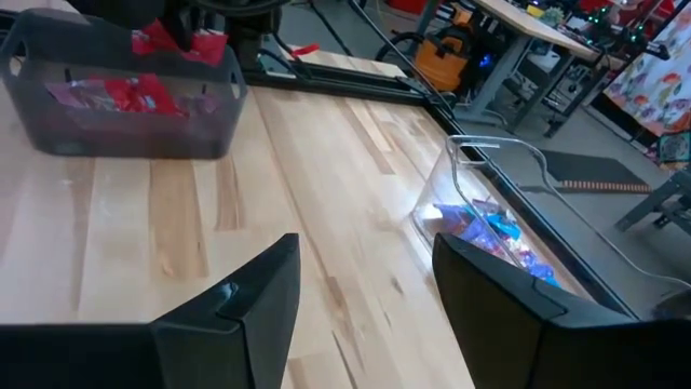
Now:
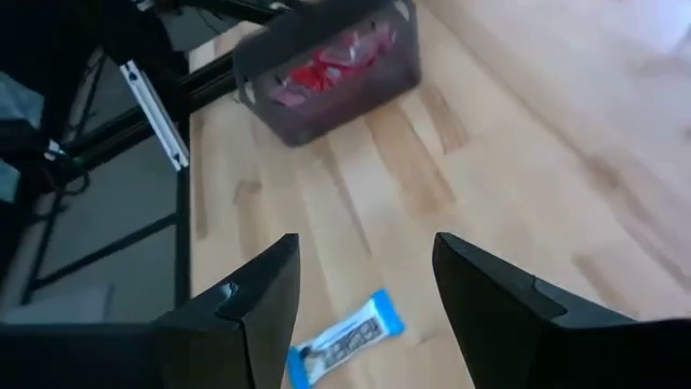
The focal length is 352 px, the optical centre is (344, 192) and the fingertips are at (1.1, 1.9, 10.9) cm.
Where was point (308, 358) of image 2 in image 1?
out of view
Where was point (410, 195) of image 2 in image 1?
[162, 255]
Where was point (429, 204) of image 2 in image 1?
[177, 271]
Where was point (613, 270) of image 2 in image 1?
[316, 377]
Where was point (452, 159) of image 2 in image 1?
[221, 237]
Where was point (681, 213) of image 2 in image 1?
[373, 339]
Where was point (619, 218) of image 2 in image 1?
[334, 332]
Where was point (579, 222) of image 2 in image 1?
[305, 327]
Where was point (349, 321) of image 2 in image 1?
out of view
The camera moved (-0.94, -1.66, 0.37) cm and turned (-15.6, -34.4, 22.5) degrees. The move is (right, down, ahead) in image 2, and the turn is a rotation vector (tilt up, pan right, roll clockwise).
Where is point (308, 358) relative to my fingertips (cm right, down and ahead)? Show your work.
Same point in image 1: out of view, so can't triangulate
Depth ≈ 26.5 cm
Right of the camera = (x − centre x) × depth / focal length = (308 − 344) × 26.5 / 352 = -2.7 cm
Down from the camera = (y − centre y) × depth / focal length = (358 − 192) × 26.5 / 352 = 12.5 cm
Offset = (right, down, depth) − fingertips = (-2.7, 12.5, 26.5) − (1.1, 1.9, 10.9) = (-3.8, 10.6, 15.6) cm
Would closing now pinch that exact spot? no
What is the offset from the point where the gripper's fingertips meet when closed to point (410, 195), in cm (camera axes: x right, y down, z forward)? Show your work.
Same point in image 1: (162, 255)
Lens distortion: small, but there's too little parallax to triangulate reliably
Depth ≈ 32.0 cm
Right of the camera = (x − centre x) × depth / focal length = (410 − 344) × 32.0 / 352 = 6.0 cm
Down from the camera = (y − centre y) × depth / focal length = (195 − 192) × 32.0 / 352 = 0.3 cm
Offset = (right, down, depth) − fingertips = (6.0, 0.3, 32.0) − (1.1, 1.9, 10.9) = (4.9, -1.6, 21.1) cm
Would closing now pinch that exact spot? no
